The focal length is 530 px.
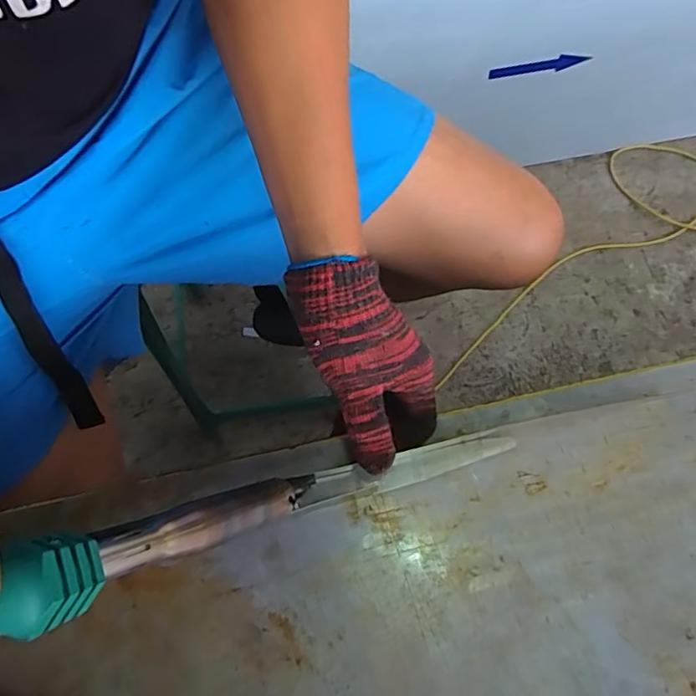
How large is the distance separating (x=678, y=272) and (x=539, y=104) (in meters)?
0.513

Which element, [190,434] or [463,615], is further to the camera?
[190,434]

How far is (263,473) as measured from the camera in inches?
14.24

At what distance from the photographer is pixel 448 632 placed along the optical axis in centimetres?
32.7

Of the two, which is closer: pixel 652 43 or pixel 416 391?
pixel 416 391

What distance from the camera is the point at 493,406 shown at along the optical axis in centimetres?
38.1

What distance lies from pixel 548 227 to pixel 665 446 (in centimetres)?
20.9

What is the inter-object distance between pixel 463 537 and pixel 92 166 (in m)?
0.367

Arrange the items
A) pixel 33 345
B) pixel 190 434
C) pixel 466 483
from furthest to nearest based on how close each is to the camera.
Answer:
pixel 190 434, pixel 33 345, pixel 466 483

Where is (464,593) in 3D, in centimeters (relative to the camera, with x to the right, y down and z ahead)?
(7.5, 15.7, 33.6)

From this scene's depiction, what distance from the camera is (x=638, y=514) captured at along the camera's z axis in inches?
13.79

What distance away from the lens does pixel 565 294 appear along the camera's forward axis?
1.234 m

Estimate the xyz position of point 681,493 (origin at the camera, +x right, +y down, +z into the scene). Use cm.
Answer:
(22.4, 9.8, 35.4)

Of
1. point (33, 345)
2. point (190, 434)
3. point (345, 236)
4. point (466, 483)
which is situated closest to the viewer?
point (345, 236)

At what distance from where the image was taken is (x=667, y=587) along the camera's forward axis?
0.334 metres

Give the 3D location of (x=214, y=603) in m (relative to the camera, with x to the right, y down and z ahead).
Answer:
(-0.085, 0.162, 0.334)

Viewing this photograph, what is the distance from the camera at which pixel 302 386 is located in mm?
1185

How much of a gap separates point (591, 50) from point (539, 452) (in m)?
1.102

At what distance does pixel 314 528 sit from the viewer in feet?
1.151

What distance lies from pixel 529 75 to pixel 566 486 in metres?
1.073

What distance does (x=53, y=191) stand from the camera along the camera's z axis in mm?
375

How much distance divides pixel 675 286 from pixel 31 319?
1.320 m

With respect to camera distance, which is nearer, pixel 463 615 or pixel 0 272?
pixel 463 615
